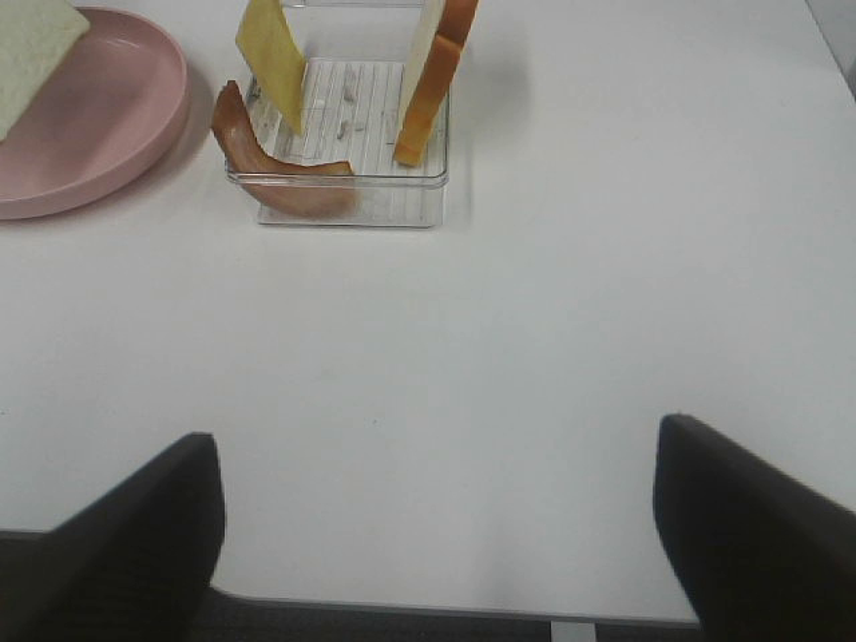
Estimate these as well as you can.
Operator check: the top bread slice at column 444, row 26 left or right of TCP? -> right
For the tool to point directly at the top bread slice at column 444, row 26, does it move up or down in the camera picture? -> up
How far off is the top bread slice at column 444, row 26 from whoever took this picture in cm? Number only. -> 37.6
